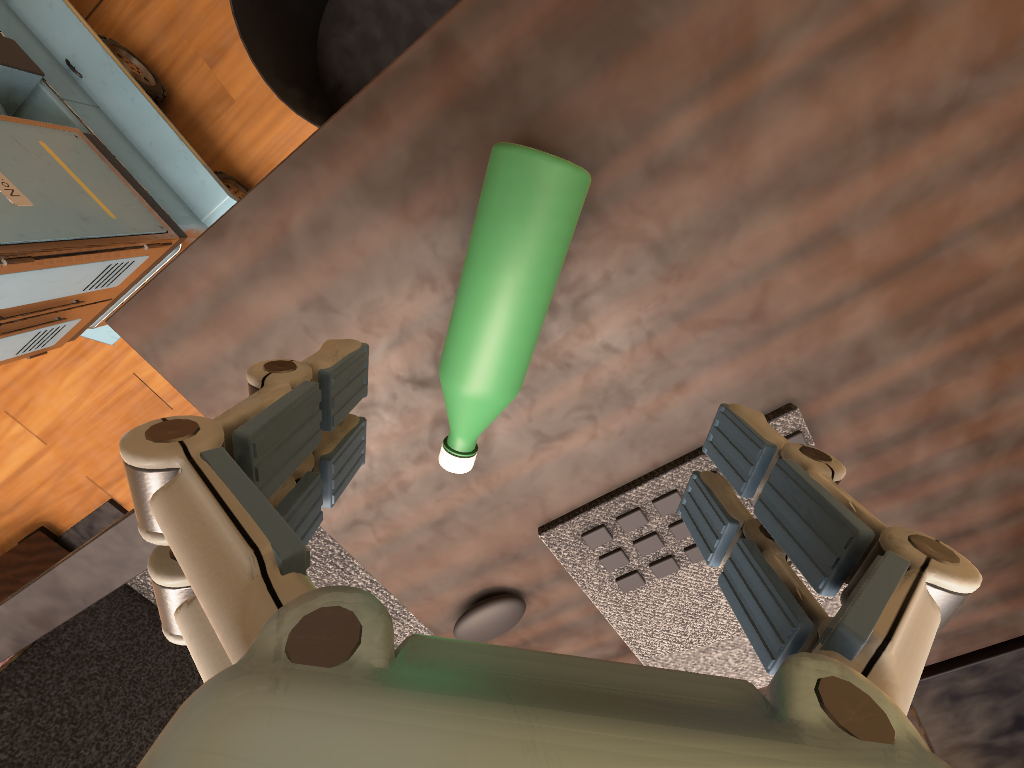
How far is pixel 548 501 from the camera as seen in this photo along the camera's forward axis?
403 millimetres

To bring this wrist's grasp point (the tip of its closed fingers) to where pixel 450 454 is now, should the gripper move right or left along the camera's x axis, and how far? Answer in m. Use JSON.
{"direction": "left", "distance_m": 0.058}

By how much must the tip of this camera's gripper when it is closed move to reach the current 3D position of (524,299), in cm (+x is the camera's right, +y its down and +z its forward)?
(0.0, -7.2, 11.6)

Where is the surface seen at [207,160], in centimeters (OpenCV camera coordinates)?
(-71.4, -52.4, 95.8)

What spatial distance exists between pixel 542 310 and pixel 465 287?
54 mm

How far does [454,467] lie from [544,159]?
23.0cm

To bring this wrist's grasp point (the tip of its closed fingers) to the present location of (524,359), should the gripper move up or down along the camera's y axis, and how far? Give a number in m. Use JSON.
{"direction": "up", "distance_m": 0.035}

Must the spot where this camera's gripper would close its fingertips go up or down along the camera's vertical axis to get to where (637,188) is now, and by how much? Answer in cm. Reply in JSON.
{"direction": "up", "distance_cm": 15.8}

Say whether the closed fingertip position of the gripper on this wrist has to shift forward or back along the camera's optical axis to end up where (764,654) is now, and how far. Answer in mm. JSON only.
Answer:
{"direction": "back", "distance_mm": 44}

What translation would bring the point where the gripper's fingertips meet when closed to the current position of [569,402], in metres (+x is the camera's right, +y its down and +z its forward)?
(0.043, -0.001, 0.213)

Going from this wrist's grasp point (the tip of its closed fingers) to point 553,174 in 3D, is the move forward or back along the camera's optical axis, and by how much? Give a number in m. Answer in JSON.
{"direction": "forward", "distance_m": 0.086}

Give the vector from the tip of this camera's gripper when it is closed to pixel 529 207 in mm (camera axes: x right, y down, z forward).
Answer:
(2, -121, 92)

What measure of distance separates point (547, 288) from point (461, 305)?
5.9 centimetres

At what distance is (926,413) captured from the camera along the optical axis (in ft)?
1.17

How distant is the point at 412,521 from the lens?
41.7 cm

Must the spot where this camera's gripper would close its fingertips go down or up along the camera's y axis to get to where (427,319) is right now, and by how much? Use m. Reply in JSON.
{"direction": "up", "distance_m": 0.070}

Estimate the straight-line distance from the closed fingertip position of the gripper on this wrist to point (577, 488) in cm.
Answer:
26.8

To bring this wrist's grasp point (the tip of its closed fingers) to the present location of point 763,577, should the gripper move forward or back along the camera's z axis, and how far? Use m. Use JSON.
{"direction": "back", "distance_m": 0.039}

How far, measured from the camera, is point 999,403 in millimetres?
351

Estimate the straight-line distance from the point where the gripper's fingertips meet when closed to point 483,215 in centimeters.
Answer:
16.5
